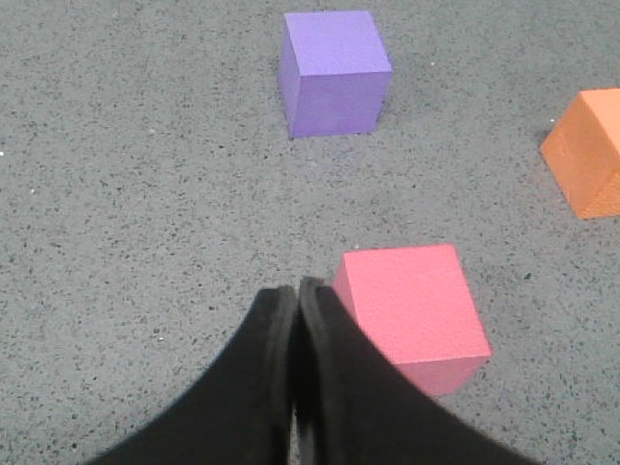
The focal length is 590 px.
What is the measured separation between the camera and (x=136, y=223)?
0.360 m

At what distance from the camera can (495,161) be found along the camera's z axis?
42.3 centimetres

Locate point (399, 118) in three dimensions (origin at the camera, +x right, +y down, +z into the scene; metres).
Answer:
(0.067, -0.085, 0.435)

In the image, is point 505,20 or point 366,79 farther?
point 505,20

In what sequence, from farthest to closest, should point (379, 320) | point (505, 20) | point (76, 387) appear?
point (505, 20)
point (76, 387)
point (379, 320)

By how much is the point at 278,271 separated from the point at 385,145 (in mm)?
129

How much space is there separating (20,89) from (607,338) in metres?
0.414

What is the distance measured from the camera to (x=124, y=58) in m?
0.434

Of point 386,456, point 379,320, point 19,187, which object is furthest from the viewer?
point 19,187

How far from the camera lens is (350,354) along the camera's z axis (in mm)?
91

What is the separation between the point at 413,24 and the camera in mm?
495

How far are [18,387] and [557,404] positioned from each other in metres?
0.284

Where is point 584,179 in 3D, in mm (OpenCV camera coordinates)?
(179, -35, 390)

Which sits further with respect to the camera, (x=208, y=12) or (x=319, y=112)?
(x=208, y=12)

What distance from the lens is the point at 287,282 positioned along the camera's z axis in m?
0.352

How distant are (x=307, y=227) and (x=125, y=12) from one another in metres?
0.244

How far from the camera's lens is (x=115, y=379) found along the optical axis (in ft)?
1.020

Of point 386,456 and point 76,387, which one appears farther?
point 76,387

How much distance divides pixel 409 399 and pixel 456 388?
0.260 m

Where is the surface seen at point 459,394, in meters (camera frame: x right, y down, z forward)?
(0.081, 0.087, 0.330)

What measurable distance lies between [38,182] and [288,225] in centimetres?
16.0

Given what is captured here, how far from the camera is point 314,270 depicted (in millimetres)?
358

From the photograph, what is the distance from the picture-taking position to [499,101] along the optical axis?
457mm
